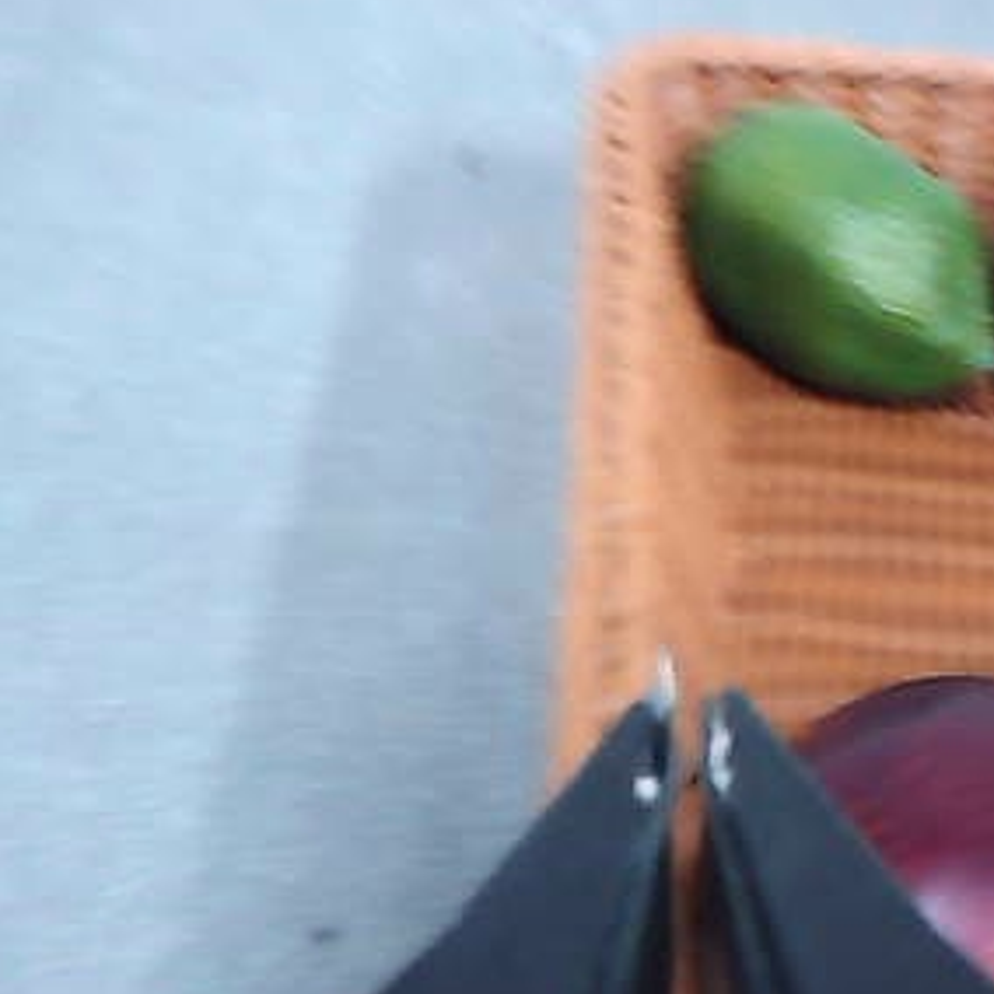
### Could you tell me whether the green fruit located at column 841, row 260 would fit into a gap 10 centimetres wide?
Yes

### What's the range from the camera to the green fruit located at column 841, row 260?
34.8 centimetres

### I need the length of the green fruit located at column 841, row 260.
8.3 centimetres

